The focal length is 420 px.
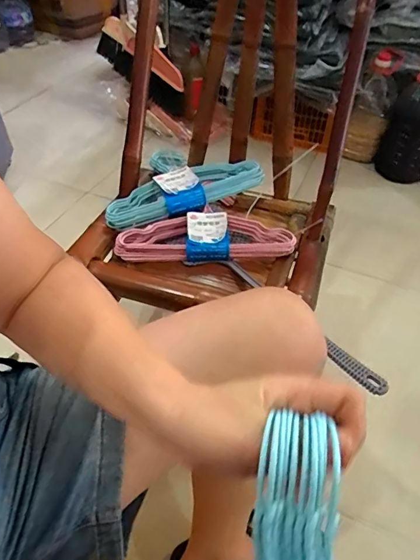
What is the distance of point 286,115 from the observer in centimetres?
75.6

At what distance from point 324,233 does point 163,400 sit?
0.55m

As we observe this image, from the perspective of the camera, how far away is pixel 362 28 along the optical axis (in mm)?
633

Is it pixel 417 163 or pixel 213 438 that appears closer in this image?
pixel 213 438

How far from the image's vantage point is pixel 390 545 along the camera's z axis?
0.70 meters

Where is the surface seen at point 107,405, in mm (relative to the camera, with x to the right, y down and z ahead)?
(-74, 91, 307)

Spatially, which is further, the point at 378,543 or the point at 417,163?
the point at 417,163

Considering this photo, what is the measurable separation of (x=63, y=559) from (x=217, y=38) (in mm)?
794

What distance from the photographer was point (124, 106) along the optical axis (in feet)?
5.39

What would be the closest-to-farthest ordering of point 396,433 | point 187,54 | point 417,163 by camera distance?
point 396,433
point 417,163
point 187,54

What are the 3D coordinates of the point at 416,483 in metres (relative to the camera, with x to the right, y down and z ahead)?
(0.376, 0.369, 0.745)

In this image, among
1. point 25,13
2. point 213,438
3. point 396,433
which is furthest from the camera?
point 25,13

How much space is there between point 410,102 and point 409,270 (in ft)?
1.83

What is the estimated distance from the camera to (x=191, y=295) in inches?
25.34

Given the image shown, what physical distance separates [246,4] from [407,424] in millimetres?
850

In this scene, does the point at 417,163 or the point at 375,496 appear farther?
the point at 417,163

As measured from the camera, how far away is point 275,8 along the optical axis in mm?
729

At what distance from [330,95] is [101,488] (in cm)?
126.9

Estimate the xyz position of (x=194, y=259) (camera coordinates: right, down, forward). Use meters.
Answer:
(-0.025, -0.033, 0.689)

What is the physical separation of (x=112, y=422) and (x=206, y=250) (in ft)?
1.10

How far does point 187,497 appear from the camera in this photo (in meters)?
0.71

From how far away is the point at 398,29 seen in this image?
1.32 meters

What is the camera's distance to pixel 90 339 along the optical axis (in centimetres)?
32.4
